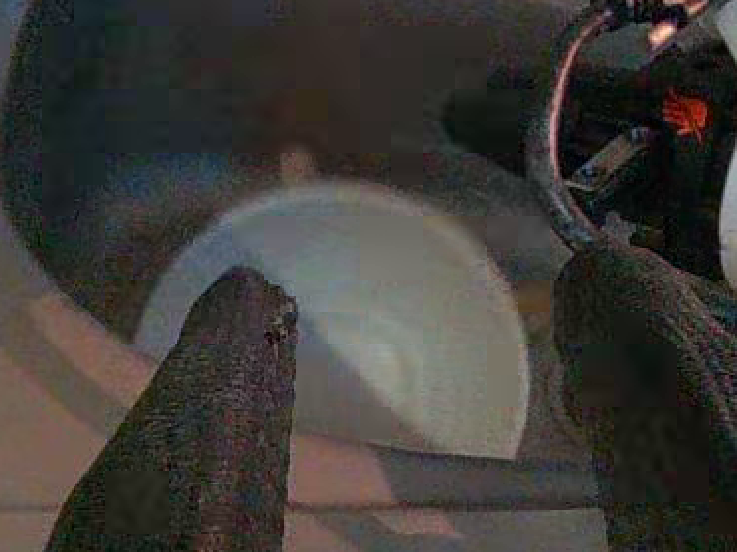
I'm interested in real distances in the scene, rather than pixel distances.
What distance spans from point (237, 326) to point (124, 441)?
0.02 metres

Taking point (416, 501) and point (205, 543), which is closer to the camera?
point (205, 543)

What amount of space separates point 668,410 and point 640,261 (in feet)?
0.08

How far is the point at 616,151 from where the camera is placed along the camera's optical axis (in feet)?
0.66

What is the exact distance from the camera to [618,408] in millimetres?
84

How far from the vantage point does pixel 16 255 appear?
0.19 meters

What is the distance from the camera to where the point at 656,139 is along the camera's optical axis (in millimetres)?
203

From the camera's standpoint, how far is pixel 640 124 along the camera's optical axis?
0.21 meters

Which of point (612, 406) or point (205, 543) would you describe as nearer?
point (205, 543)

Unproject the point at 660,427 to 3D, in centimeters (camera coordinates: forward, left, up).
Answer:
(7.5, -2.7, -1.4)

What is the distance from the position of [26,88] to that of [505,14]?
294 millimetres

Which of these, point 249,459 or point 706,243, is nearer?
point 249,459

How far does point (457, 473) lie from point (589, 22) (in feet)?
0.34

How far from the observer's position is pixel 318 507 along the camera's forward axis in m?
0.16

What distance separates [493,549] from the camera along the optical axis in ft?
0.55

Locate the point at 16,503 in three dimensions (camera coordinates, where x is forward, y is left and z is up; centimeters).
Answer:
(14.5, 6.4, -4.1)

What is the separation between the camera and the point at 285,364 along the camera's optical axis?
0.290 ft
